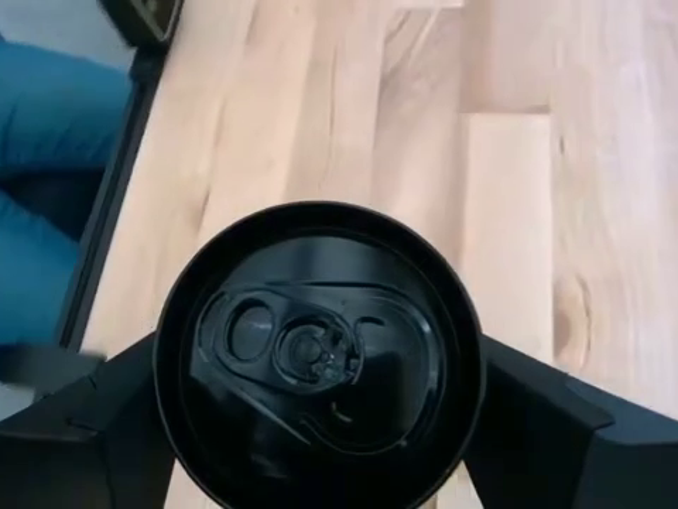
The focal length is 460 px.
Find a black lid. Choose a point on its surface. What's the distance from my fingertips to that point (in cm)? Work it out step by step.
Where the fingertips would meet: pixel (317, 336), depth ≈ 10.9 cm
Black lid: pixel (319, 369), depth ≈ 7.7 cm
Forward = object depth - fingertip depth = 7.7 - 10.9 = -3.2 cm
Right of the fingertips ≈ -0.3 cm
Down from the fingertips ≈ 0.0 cm
Straight-line distance = √(forward² + right² + down²) = √((-3.2)² + (-0.3)² + 0.0²) = 3.2 cm
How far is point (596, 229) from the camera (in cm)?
22.1
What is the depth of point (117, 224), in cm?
28.1
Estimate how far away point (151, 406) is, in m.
0.078
